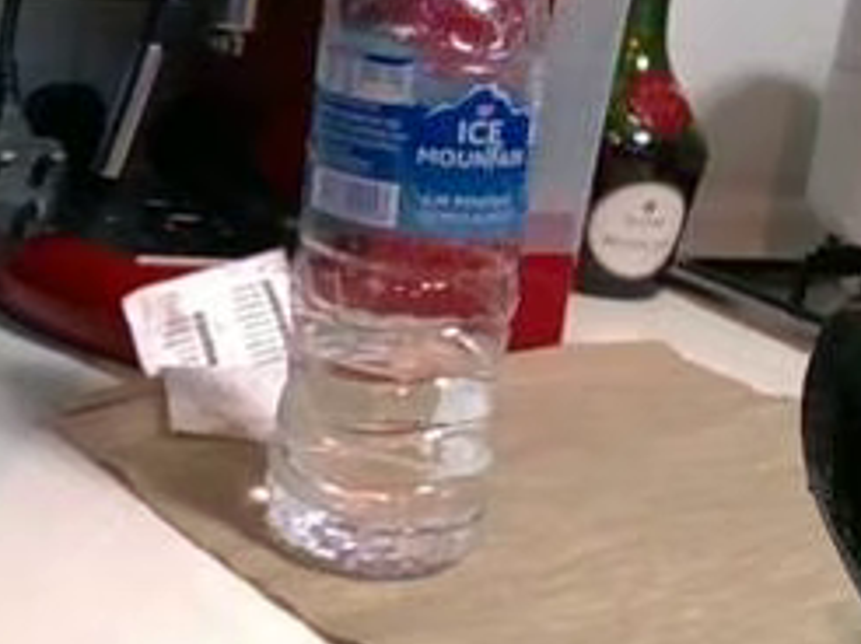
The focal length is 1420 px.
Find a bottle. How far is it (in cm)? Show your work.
Position in the image: (439, 8)
Opposite edges: (308, 163), (527, 190)
Size in pixels = √((527 - 308)² + (190 - 163)²) = 221 px
Actual size ≈ 5.9 cm
Distance = focal length × actual size / size in pixels = 1420 × 5.9 / 221 = 37.9 cm
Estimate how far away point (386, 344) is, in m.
0.384
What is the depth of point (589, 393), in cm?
58.7
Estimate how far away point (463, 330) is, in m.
0.389
